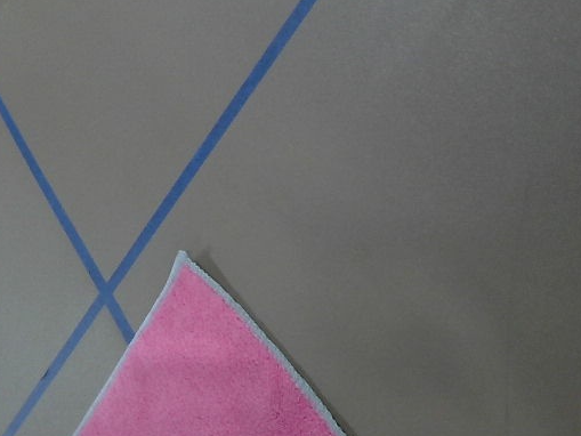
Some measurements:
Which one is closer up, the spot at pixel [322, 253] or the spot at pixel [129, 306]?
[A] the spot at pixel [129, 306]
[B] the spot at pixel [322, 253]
B
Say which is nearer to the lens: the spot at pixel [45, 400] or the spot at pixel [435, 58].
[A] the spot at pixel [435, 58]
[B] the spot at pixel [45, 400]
A
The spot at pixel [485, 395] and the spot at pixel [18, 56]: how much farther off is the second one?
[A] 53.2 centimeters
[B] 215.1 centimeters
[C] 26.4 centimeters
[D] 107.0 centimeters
C
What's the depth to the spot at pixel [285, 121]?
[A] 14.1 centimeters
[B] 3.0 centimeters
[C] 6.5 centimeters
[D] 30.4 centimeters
D
